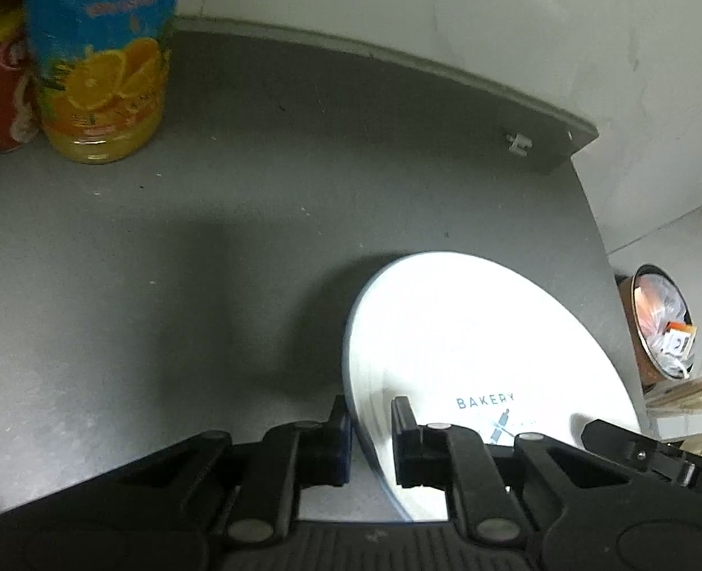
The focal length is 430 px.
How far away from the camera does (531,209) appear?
0.355 m

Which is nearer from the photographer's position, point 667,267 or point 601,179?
point 601,179

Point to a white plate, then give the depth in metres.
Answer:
[470, 336], 0.188 metres

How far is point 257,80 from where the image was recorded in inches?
10.65

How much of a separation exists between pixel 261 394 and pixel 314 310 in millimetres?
57

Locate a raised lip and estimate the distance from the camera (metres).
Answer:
(379, 58), 0.271 metres

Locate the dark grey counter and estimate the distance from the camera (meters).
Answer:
(152, 268), 0.209 meters

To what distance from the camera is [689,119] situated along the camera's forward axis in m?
0.366

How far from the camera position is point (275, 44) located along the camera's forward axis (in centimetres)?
24.4

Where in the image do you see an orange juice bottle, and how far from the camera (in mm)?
[101,69], 147 mm

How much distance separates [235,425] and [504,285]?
0.151 m

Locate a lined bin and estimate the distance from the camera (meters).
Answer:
(663,325), 0.595 meters

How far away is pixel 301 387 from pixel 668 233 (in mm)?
912

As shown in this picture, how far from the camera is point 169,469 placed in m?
0.079

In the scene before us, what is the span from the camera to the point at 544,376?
19.3 cm

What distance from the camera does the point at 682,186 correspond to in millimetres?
553

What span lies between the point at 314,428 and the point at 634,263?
3.247ft

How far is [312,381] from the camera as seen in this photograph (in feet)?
0.731

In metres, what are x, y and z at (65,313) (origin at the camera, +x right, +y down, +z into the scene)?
(-0.148, 0.013, 0.181)

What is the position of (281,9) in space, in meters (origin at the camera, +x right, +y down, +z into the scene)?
(-0.048, -0.179, 0.229)

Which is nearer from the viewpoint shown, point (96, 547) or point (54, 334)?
point (96, 547)
